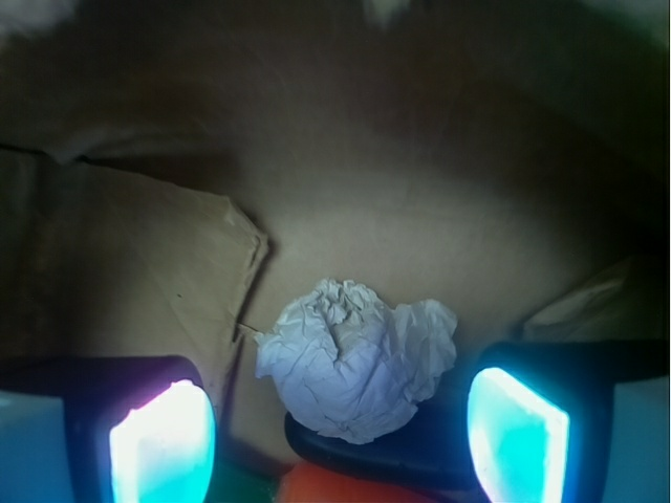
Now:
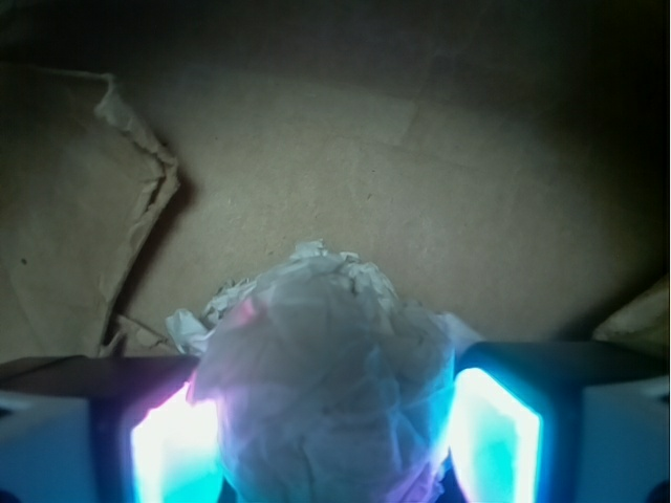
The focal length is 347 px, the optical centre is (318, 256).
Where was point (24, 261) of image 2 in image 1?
[179, 295]
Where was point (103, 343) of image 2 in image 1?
[232, 340]
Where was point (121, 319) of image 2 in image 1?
[240, 326]
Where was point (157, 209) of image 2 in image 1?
[257, 263]
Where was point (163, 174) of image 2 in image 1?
[259, 243]
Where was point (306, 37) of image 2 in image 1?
[335, 147]
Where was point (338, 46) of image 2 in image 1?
[356, 151]
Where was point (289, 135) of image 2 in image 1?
[331, 207]
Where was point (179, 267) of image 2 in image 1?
[272, 293]
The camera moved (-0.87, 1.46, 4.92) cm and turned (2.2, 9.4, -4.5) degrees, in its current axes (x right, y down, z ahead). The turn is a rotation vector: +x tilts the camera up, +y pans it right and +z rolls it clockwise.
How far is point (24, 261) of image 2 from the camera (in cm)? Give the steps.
Same point in image 1: (179, 295)
Lens distortion: too large to triangulate
Estimated depth: about 7.9 cm
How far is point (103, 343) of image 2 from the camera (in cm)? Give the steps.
Same point in image 1: (232, 340)
Lens distortion: too large to triangulate
Estimated depth: about 7.7 cm
